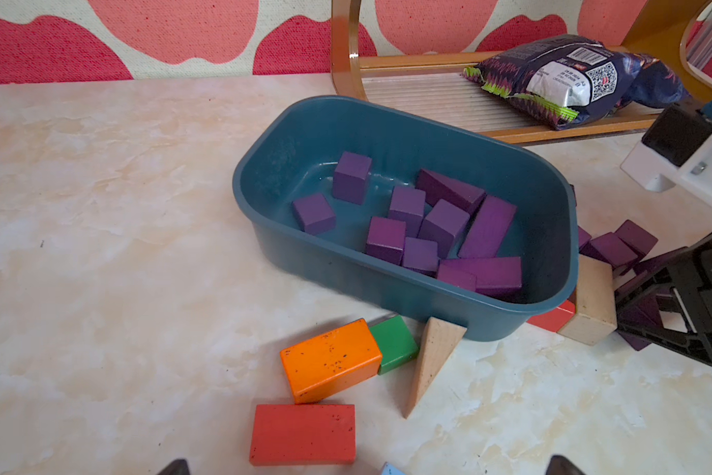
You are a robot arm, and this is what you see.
1. Does dragging the storage bin at (249, 187) leftward take it away from the middle of the image?
yes
2. From the camera's view, which side of the gripper, left or right, is the same side the tan wedge is on?
right
